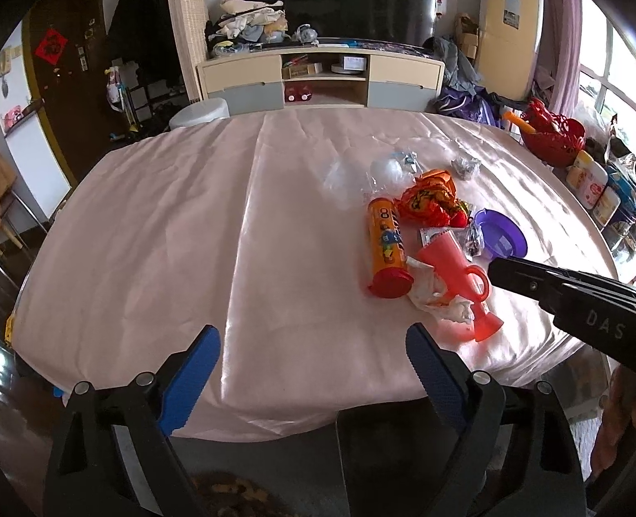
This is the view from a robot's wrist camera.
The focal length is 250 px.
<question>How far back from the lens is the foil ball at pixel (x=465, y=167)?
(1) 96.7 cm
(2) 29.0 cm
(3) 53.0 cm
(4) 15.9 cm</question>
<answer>(2)</answer>
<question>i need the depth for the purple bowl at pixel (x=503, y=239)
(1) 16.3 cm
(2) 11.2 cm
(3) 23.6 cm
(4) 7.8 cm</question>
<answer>(3)</answer>
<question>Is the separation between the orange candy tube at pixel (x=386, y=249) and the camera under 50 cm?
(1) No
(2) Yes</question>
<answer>(2)</answer>
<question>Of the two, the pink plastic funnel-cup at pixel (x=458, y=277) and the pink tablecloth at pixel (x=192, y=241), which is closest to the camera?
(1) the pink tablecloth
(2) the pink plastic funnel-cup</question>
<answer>(2)</answer>
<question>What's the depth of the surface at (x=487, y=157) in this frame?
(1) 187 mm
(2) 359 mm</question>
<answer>(2)</answer>
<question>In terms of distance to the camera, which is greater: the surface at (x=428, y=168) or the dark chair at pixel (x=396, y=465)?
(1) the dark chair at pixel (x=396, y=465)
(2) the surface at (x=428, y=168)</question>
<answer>(2)</answer>
